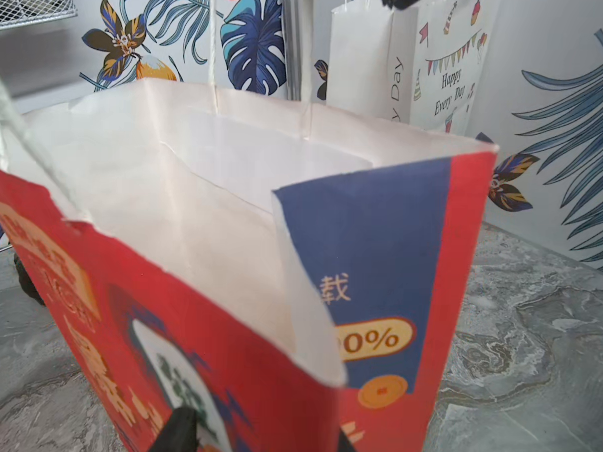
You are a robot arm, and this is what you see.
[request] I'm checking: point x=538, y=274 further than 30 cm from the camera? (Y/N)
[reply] Y.
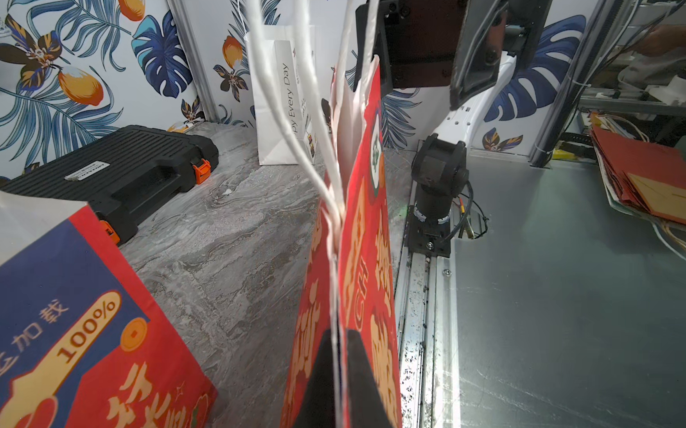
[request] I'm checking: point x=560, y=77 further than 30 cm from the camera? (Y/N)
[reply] Y.
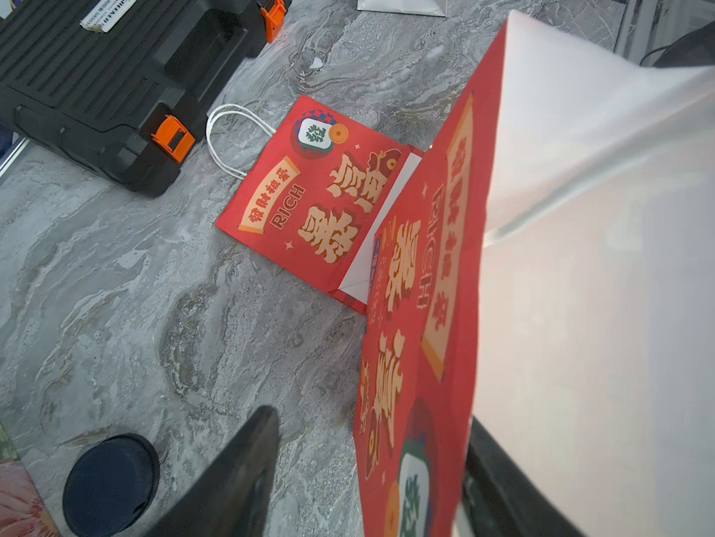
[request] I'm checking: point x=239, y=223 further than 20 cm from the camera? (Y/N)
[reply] Y.
